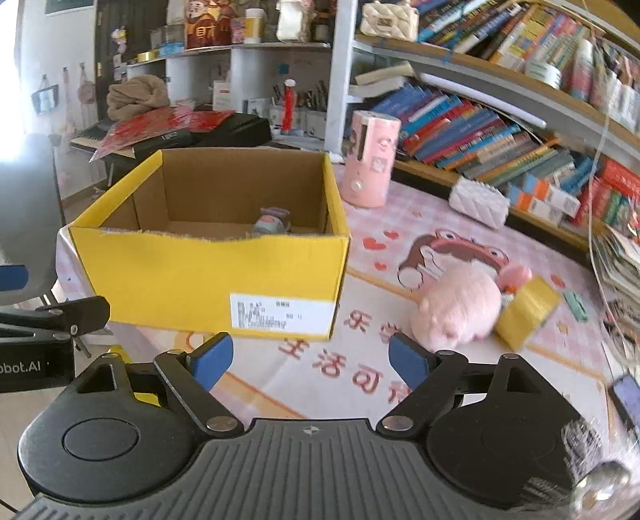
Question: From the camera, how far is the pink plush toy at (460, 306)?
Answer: 24.1 cm.

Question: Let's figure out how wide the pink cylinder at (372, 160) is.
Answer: 7.8 cm.

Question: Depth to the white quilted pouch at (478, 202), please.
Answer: 49.4 cm.

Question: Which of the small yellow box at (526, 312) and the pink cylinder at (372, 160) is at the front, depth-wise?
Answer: The small yellow box.

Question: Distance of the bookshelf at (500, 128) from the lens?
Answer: 51.4 cm.

